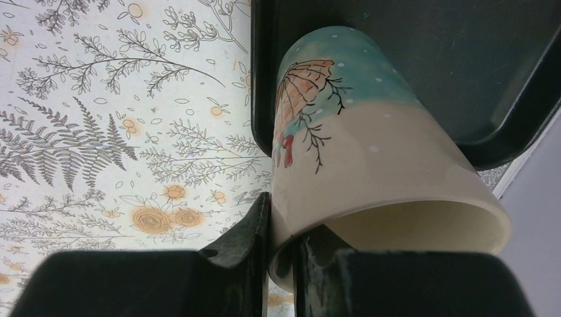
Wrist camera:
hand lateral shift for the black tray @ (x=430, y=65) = 11.6 centimeters to the right
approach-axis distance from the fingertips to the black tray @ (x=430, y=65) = 12.0 centimeters
